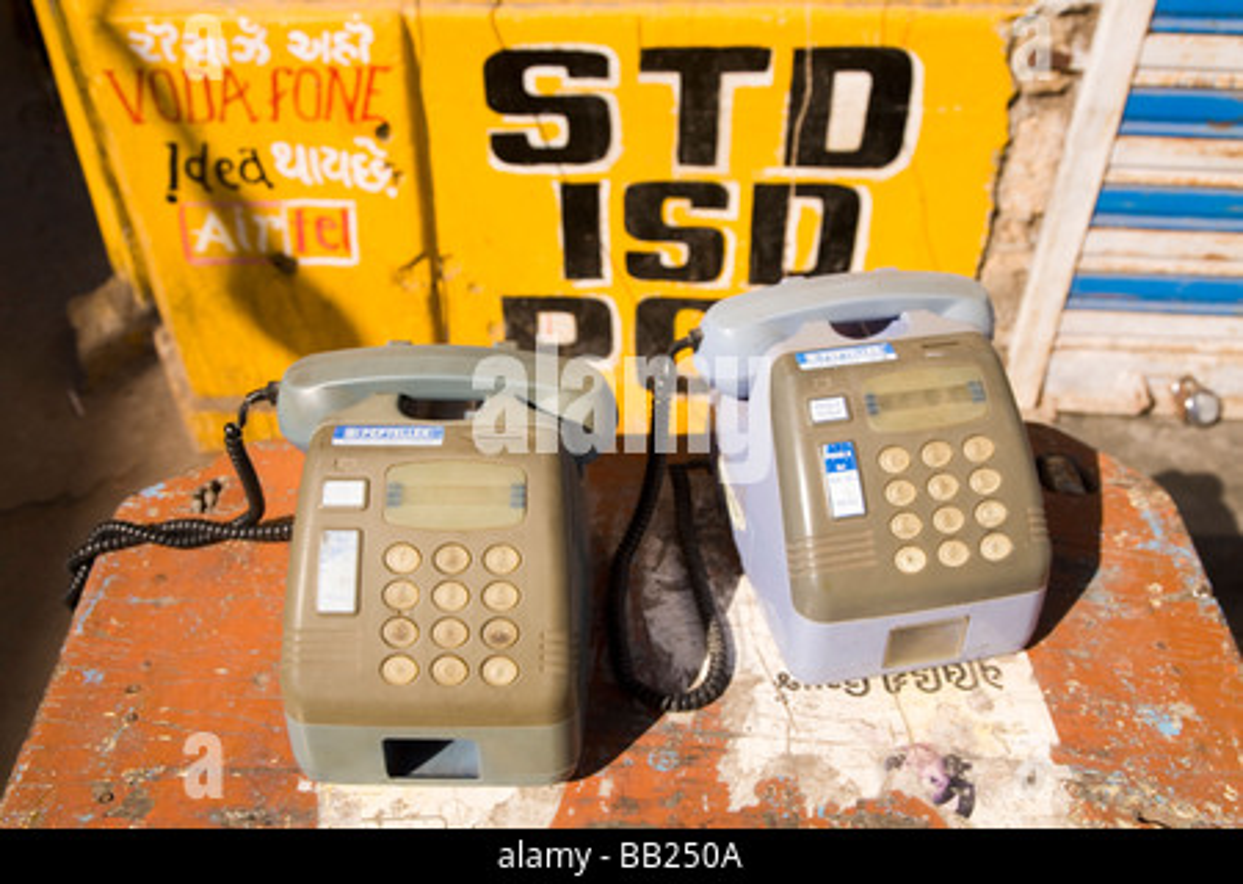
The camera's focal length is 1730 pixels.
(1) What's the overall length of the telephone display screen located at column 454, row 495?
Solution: about 7.8cm
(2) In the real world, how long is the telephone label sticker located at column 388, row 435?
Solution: about 6.2cm
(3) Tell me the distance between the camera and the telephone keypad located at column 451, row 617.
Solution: about 94.0cm
